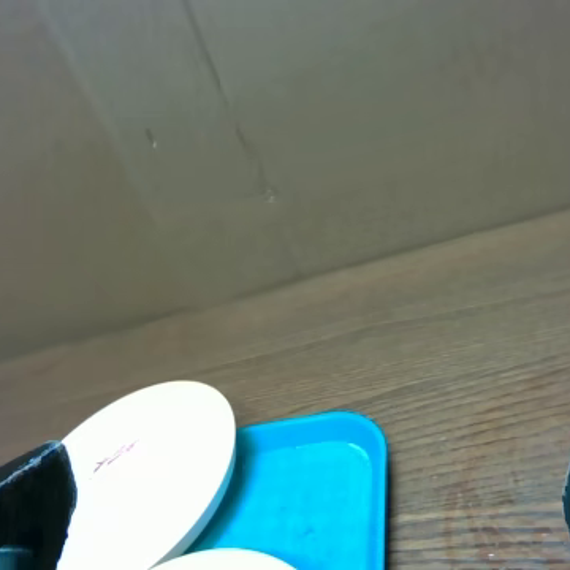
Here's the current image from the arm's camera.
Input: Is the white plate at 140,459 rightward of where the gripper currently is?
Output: no
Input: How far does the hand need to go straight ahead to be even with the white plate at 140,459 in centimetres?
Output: 24.3
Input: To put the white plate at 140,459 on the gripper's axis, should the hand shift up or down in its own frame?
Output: down
